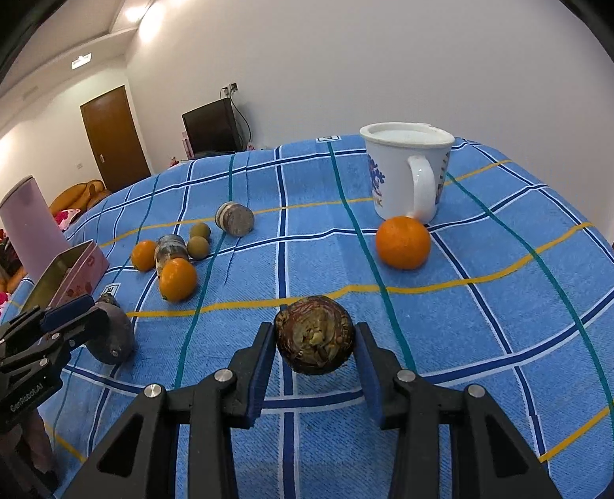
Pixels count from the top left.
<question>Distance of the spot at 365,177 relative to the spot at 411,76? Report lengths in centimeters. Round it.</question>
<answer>In the real scene, the spot at 411,76 and the spot at 365,177 are separated by 92 centimeters, point to point.</answer>
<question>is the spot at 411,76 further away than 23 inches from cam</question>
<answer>yes</answer>
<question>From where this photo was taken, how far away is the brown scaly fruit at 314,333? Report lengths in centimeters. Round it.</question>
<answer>The brown scaly fruit at 314,333 sits 10 centimeters from the camera.</answer>
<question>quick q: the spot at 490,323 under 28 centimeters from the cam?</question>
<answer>yes</answer>
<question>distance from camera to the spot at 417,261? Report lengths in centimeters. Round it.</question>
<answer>The estimated depth of the spot at 417,261 from the camera is 18 centimeters.</answer>
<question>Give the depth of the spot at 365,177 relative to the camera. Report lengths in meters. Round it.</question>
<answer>The distance from the camera to the spot at 365,177 is 0.31 meters.</answer>
